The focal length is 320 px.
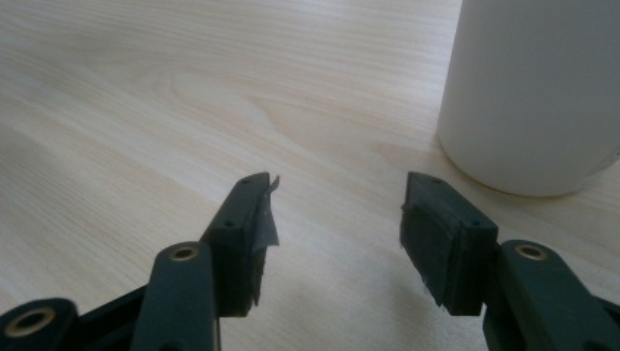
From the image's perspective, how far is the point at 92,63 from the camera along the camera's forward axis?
0.829 feet

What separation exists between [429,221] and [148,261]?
4.90 inches

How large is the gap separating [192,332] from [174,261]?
0.019 metres

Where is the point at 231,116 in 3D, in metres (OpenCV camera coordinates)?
(-0.047, -0.036, 0.192)

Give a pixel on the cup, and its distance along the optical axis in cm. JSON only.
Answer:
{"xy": [537, 88], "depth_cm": 9.3}

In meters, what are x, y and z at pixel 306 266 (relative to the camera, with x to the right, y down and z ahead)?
(-0.001, 0.038, 0.132)

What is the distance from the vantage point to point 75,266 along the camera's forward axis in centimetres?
14.8

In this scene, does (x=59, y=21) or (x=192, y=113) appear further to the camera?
(x=59, y=21)

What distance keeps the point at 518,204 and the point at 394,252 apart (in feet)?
0.189

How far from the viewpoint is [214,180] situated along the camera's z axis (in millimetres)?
166

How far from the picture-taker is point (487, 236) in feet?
0.226

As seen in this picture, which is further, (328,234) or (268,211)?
(328,234)

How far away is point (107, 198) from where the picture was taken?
0.170 meters

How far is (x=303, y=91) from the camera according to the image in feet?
0.642

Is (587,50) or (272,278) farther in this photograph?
(272,278)

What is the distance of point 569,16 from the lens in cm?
7.5

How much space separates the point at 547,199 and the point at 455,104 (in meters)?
0.057

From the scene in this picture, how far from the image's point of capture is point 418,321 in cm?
11.5
